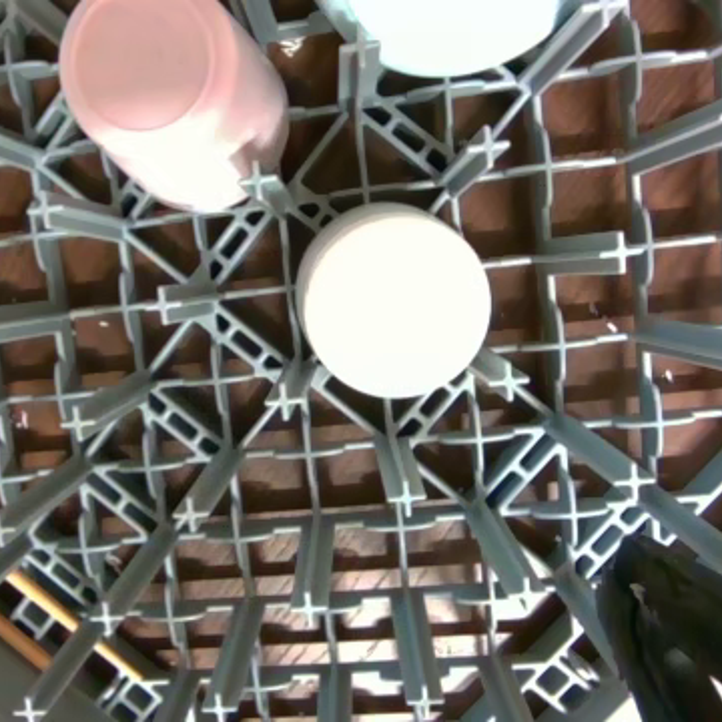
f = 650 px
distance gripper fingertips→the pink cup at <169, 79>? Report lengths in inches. It measures 6.2 inches.
